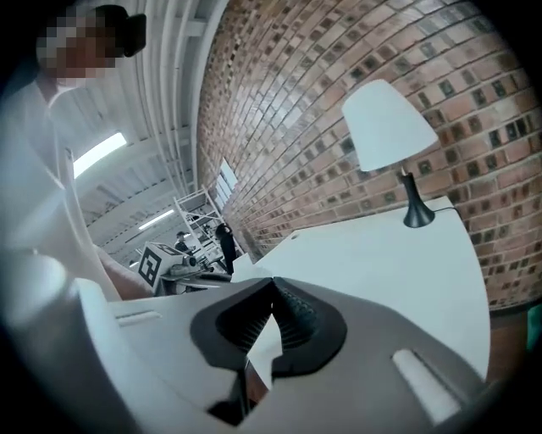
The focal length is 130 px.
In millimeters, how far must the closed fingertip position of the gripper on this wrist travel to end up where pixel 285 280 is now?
20

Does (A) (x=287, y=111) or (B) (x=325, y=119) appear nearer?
(B) (x=325, y=119)

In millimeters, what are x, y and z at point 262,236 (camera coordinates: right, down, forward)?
(-115, 247, 1409)

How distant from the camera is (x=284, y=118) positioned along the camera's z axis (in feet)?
1.730

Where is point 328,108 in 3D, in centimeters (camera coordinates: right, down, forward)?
(21.1, -40.3, 37.6)

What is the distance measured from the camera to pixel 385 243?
0.274 metres

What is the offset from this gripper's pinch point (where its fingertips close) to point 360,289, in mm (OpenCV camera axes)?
(191, 103, 107)

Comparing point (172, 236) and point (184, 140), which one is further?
point (172, 236)

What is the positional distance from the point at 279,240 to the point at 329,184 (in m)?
0.736

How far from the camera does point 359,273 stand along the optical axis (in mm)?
253

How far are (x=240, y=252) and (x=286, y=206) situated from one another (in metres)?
1.903

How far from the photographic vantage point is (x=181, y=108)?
141.7 cm

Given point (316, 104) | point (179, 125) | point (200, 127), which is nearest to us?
point (316, 104)

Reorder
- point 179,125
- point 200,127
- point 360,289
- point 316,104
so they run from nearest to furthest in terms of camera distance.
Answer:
point 360,289 → point 316,104 → point 200,127 → point 179,125

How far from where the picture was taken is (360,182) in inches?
17.19

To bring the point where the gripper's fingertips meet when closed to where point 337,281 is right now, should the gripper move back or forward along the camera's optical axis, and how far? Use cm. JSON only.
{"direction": "forward", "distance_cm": 16.8}

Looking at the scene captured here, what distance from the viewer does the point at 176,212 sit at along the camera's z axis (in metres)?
3.815

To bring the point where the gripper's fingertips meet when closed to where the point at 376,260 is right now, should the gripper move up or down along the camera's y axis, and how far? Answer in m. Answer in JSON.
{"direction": "down", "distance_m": 0.059}

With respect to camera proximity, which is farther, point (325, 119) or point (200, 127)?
point (200, 127)

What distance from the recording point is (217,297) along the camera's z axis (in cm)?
6.6

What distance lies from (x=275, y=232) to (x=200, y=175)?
2.149 meters

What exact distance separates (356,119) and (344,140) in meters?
0.213

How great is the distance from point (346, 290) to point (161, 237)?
17.321ft

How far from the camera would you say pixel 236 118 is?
76.1 cm

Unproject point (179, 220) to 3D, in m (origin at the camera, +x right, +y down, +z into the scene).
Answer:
(-3.272, 0.214, 3.945)

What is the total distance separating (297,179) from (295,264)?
43.2 cm

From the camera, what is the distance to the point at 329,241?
48.4 cm
